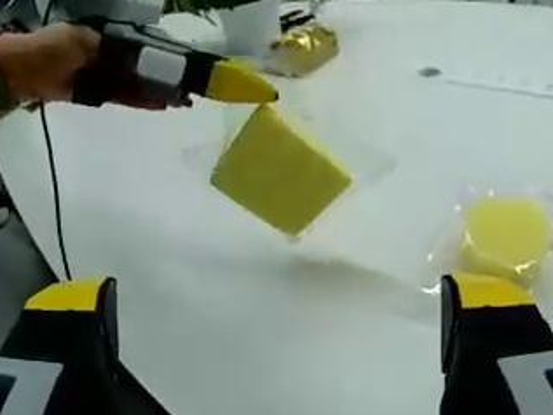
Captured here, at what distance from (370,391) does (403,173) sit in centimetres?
24.4

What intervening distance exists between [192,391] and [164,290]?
0.113 meters

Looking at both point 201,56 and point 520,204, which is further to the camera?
point 520,204

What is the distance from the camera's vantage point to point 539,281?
0.243 m

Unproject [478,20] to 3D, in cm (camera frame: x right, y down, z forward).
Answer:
(51.1, -43.6, 72.6)

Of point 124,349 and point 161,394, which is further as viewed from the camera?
point 124,349

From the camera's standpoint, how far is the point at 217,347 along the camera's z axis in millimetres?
281

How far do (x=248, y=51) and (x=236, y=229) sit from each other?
58.9 centimetres

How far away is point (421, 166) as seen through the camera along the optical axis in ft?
1.282

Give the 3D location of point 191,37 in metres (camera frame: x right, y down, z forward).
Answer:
(-0.295, -0.565, 1.126)

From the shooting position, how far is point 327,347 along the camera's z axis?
26.3cm

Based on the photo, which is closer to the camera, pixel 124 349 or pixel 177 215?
pixel 124 349

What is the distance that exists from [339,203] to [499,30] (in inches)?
25.14

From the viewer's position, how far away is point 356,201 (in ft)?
1.235

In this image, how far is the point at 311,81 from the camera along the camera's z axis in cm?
63.8

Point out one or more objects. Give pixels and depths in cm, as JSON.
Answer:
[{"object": "square yellow block", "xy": [279, 170], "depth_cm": 25.9}]

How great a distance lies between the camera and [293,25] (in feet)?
3.060

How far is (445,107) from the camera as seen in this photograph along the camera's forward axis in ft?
1.533
